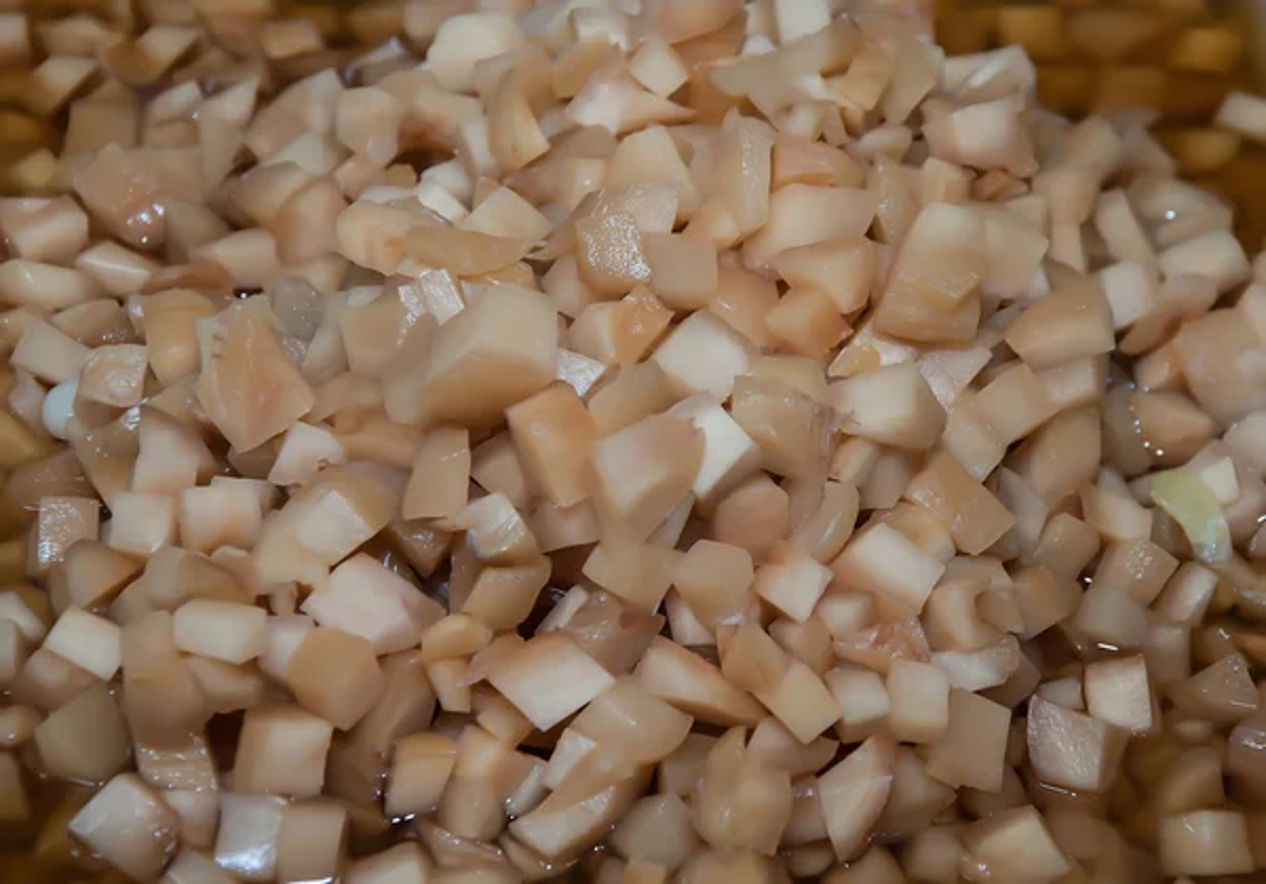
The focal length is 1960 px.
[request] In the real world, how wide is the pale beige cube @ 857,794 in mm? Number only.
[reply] 9
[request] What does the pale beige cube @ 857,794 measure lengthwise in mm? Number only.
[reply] 16
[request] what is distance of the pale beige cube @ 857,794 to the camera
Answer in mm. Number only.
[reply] 246
